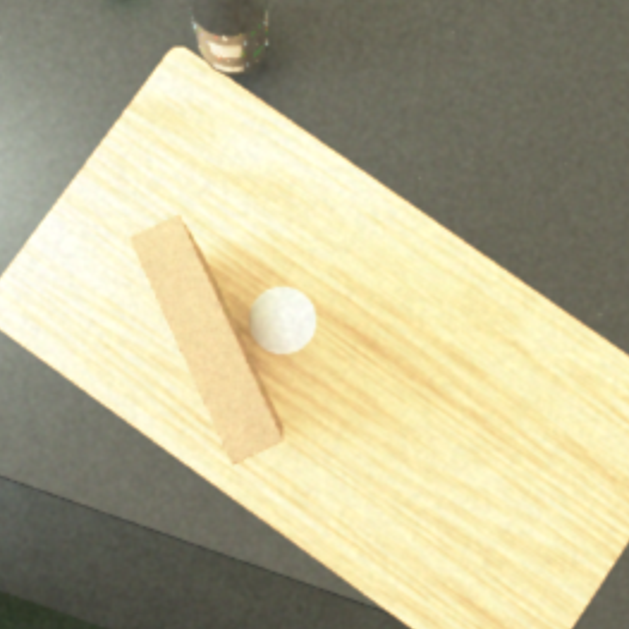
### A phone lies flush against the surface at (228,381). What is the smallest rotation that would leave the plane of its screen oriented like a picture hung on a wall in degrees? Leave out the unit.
90

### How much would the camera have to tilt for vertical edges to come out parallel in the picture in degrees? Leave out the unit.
86

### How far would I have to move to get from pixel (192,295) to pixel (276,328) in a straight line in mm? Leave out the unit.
178

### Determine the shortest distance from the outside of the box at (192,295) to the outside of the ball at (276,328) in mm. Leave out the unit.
9

